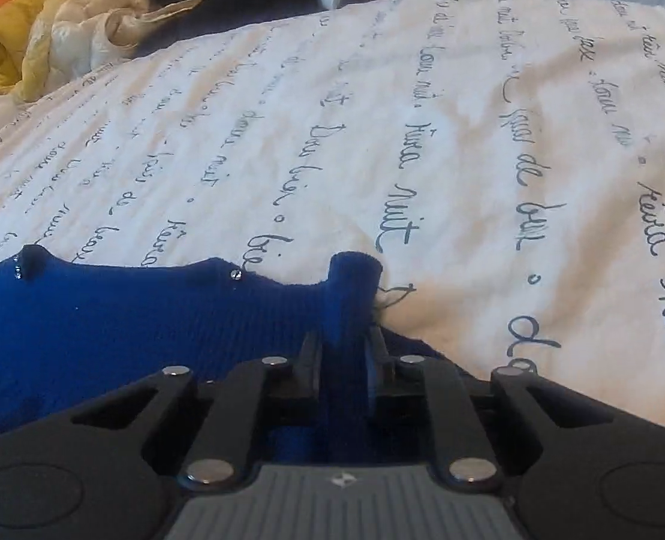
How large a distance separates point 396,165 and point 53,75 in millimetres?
783

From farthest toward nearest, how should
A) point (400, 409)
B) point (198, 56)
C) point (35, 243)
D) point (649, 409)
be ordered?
point (198, 56) > point (35, 243) > point (649, 409) > point (400, 409)

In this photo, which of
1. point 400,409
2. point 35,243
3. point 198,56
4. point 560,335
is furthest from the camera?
point 198,56

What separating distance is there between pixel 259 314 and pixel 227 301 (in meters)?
0.027

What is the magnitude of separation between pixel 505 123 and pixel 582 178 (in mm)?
68

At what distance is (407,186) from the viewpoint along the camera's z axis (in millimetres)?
236

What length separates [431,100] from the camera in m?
0.289

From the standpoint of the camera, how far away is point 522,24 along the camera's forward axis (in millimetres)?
351

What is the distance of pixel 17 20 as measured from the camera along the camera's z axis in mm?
655

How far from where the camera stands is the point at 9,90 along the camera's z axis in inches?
26.57

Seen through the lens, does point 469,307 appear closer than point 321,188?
Yes

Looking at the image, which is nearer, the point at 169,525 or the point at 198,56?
the point at 169,525

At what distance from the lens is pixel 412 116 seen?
282 mm

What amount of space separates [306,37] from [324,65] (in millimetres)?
102

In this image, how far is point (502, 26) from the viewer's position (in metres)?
0.356

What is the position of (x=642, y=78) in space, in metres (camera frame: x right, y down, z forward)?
(0.232, -0.139, 0.252)

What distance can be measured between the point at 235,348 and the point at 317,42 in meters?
0.364

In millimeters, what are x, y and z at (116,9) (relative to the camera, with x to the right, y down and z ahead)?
(-402, -465, 643)

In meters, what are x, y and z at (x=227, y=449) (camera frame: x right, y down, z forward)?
(-0.016, 0.028, 0.065)

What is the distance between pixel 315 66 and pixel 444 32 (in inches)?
5.09

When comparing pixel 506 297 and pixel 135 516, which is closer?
pixel 135 516

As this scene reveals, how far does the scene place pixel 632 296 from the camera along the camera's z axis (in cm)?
15.5

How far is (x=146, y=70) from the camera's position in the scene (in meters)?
0.513
